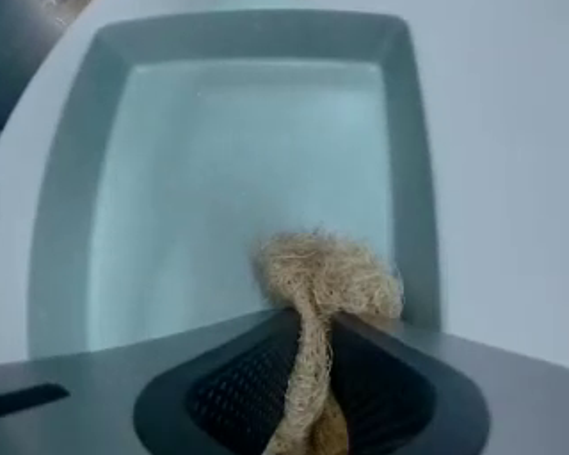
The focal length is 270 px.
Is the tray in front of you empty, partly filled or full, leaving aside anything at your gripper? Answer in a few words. Empty
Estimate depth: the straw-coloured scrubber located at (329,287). 11.5 cm
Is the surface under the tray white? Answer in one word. Yes
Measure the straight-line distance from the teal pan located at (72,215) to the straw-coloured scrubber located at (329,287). 12.0 cm
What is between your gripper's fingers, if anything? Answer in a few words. A tan, fibrous, frayed bundle
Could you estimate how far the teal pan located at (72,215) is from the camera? 11.0 cm
